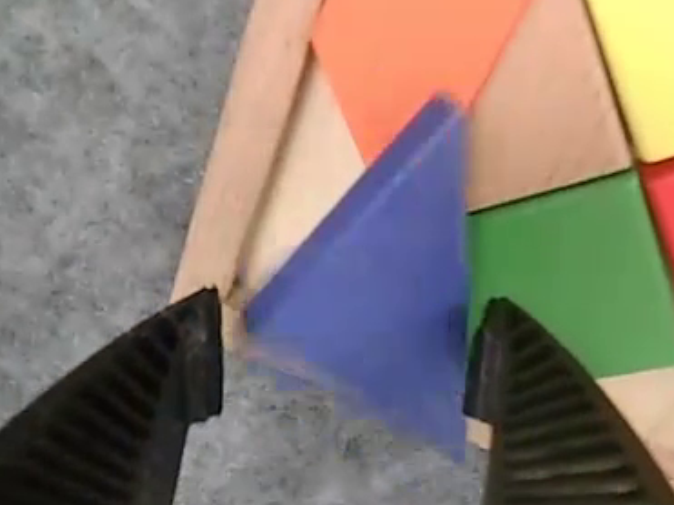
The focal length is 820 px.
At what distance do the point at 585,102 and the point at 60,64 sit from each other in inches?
3.39

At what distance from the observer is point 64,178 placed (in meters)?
0.150

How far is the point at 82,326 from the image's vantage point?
0.168 metres

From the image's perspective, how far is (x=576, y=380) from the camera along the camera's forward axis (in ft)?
0.352

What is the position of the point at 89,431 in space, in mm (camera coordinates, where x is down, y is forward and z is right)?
(21, 96, -29)

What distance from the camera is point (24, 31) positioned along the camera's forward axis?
13.4cm

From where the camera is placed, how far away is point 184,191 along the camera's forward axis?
14.9cm

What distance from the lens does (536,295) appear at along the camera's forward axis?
144 millimetres

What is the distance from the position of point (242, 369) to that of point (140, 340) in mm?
63

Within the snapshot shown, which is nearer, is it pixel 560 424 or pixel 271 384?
pixel 560 424

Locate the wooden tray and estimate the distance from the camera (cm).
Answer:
[280, 60], 12.8 cm

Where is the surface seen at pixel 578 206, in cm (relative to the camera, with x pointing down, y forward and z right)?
(-0.7, 13.4, 3.8)

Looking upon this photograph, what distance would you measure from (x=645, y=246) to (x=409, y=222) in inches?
1.57

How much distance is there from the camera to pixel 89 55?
136 mm

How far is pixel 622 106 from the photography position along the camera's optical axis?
0.127 metres

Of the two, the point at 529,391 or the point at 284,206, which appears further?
the point at 284,206

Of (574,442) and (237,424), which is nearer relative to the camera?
(574,442)

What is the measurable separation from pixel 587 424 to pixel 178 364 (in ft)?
0.168
